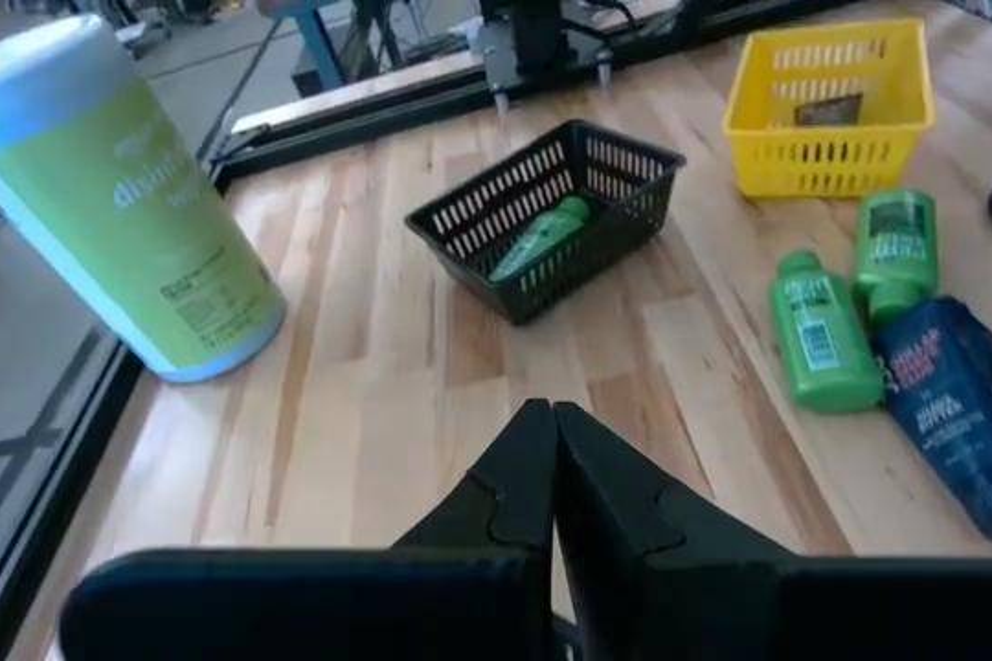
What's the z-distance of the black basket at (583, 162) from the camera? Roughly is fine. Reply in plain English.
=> Roughly 0.45 m.
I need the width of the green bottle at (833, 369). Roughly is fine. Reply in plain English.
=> Maybe 0.04 m.
